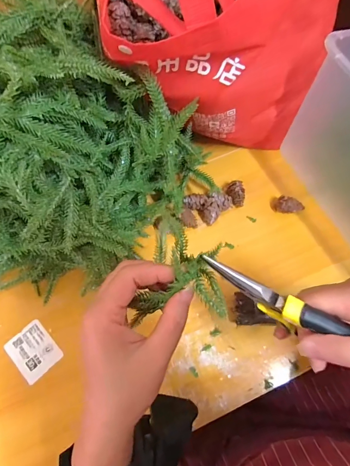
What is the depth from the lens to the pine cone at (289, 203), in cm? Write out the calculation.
Edges: (270, 204), (303, 205)
Actual size parallel to the image plane ≈ 4.4 cm
Apparent size = √((303 - 270)² + (205 - 204)²) = 33 px
Focal length ≈ 310 px
Depth = focal length · actual size / apparent size = 310 · 4.4 / 33 = 41.3 cm
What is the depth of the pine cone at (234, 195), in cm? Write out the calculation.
Edges: (235, 180), (235, 207)
Actual size parallel to the image plane ≈ 3.7 cm
Apparent size = 207 - 180 = 27 px
Depth = focal length · actual size / apparent size = 310 · 3.7 / 27 = 42.5 cm
